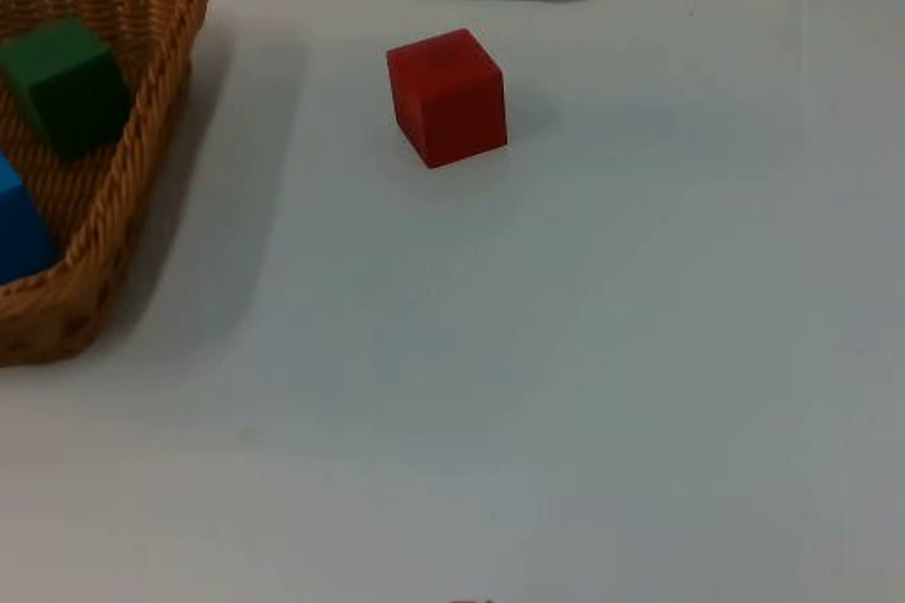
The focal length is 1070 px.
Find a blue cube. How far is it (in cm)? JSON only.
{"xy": [15, 241], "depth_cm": 52.3}
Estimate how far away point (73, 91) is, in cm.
57.9
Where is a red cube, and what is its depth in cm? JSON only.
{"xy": [446, 82], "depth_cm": 57.7}
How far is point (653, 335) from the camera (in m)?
0.523
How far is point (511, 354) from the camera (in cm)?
51.7
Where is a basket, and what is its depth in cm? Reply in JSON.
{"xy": [140, 0], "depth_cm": 64.7}
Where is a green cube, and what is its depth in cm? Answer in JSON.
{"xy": [60, 71], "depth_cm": 56.9}
